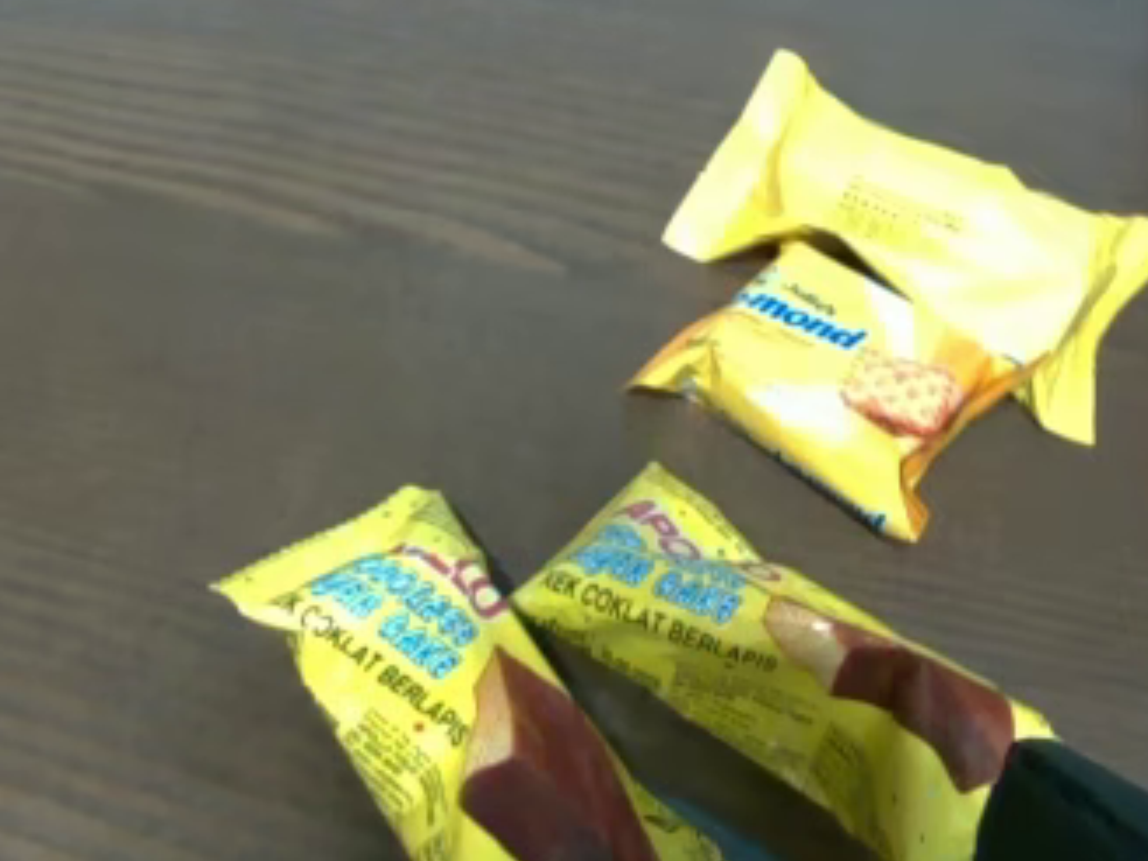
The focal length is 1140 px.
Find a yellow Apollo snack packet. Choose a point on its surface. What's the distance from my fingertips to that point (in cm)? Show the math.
Where the fingertips would meet: pixel (441, 795), depth ≈ 9.5 cm
Yellow Apollo snack packet: pixel (1016, 264), depth ≈ 27.9 cm
Forward = object depth - fingertip depth = 27.9 - 9.5 = 18.4 cm
Right of the fingertips ≈ 14.0 cm
Down from the fingertips ≈ -6.5 cm
Total distance = √(forward² + right² + down²) = √(18.4² + 14.0² + (-6.5)²) = 24.0 cm
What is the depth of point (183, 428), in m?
0.275
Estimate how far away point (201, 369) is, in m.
0.288
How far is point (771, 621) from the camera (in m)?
0.212
